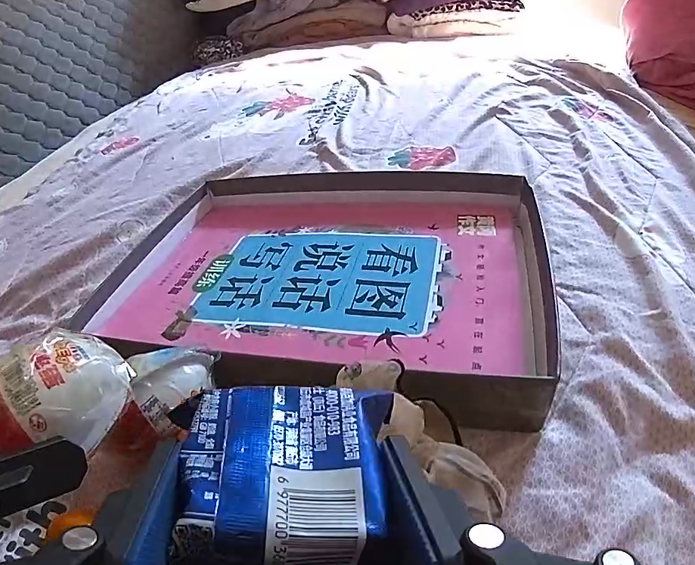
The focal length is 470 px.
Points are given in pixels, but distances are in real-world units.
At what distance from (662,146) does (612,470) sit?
1.463ft

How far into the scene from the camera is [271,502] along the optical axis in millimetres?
91

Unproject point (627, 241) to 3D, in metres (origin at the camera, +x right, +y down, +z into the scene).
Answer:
(0.219, -0.036, 0.315)

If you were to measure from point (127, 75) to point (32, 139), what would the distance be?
0.37 m

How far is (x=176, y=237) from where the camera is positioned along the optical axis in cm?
39.6

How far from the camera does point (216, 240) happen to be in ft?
1.31

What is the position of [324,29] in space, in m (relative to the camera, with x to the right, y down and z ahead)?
(-0.042, -0.726, 1.189)

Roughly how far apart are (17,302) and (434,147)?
0.46 meters

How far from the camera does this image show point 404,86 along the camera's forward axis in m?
0.67

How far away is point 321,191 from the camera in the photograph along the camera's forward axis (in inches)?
16.46

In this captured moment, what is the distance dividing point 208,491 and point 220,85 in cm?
89.1

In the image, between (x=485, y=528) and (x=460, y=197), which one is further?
(x=460, y=197)

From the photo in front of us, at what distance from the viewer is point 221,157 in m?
0.55

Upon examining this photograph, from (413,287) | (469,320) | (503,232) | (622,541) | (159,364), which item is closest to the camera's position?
(622,541)

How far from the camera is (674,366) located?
21.9 centimetres

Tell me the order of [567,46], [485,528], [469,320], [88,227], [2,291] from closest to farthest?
[485,528], [469,320], [2,291], [88,227], [567,46]

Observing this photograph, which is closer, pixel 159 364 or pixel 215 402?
pixel 215 402

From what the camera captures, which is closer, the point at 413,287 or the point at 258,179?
the point at 413,287

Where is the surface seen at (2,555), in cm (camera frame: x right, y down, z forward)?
(-18.4, 14.6, 16.7)

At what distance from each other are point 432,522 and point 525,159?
1.461ft

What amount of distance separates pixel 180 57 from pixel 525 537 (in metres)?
1.44

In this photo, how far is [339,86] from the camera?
2.331ft

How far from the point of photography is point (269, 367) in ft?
0.74
